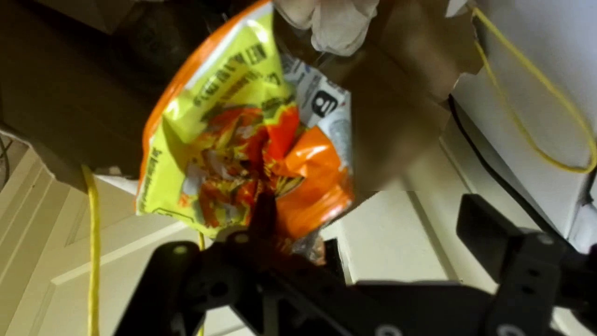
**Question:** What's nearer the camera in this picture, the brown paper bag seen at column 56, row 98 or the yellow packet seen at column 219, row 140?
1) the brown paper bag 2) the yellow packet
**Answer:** 2

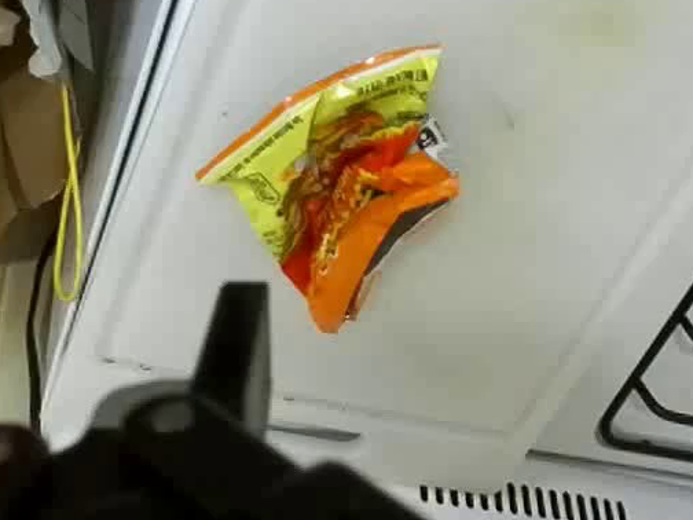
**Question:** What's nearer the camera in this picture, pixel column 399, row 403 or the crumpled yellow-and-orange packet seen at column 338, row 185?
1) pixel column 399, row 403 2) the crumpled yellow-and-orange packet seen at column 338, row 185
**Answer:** 2

